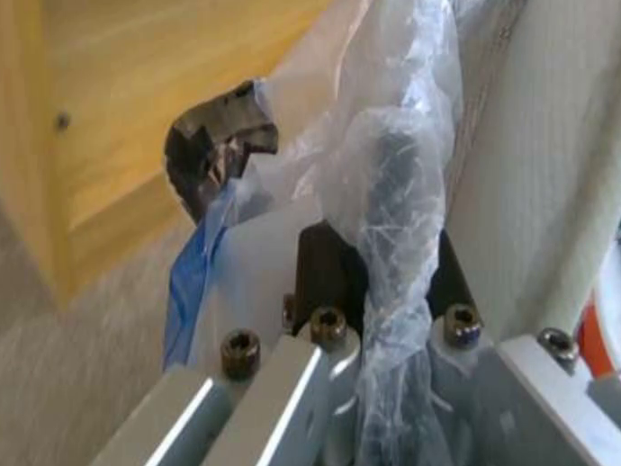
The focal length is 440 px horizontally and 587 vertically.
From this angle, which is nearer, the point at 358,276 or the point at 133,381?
the point at 358,276

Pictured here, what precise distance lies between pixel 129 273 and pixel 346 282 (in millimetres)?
375

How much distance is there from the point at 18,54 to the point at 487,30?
0.800 ft

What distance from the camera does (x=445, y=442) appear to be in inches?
3.85

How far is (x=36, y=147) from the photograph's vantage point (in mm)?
286

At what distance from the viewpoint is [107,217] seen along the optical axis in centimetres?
37.9

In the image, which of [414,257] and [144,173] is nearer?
[414,257]

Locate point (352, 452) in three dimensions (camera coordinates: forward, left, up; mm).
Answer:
(99, -10, -37)

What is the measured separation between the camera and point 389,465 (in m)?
0.10

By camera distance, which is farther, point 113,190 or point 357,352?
point 113,190

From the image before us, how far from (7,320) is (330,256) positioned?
1.272 ft

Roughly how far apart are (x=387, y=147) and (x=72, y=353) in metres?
0.38

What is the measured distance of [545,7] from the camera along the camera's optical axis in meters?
0.13

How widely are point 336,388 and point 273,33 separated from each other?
1.593 ft

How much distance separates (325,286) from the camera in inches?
4.46

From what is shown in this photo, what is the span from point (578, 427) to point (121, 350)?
0.41 metres

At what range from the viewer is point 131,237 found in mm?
426

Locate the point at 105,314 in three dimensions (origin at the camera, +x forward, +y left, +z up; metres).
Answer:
(0.419, 0.191, -0.057)

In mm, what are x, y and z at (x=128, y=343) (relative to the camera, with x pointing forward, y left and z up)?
(416, 169, -77)

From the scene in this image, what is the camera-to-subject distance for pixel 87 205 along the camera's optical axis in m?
0.36

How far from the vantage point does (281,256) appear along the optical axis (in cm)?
14.4
